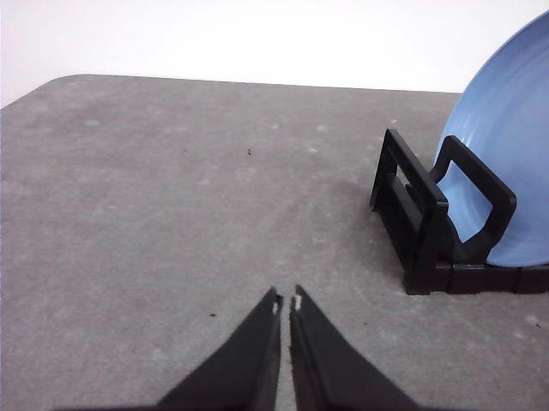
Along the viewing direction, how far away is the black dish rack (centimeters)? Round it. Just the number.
32
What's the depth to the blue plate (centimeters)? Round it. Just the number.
34
